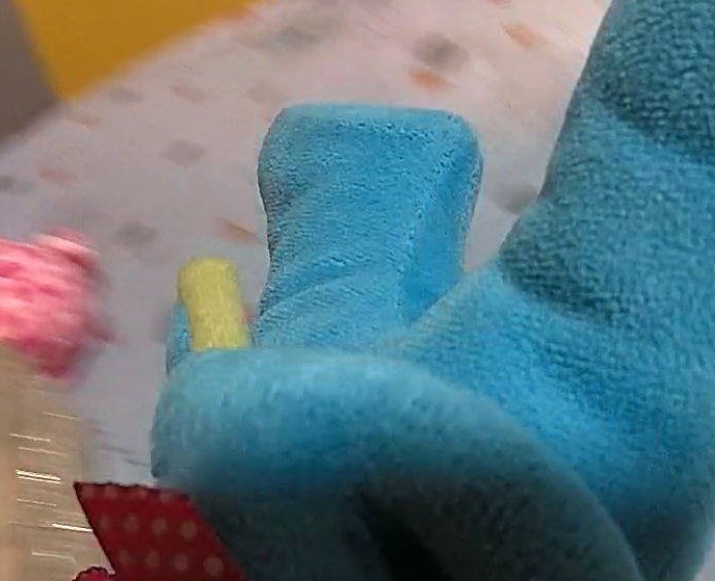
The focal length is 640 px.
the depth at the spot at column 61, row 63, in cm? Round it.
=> Around 86 cm.
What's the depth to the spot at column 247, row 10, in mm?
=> About 768 mm from the camera.
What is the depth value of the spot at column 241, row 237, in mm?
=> That's 457 mm.
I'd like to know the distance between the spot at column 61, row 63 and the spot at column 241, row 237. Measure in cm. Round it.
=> They're about 62 cm apart.
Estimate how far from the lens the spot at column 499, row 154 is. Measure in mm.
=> Roughly 419 mm from the viewpoint.
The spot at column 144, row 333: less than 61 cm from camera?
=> Yes
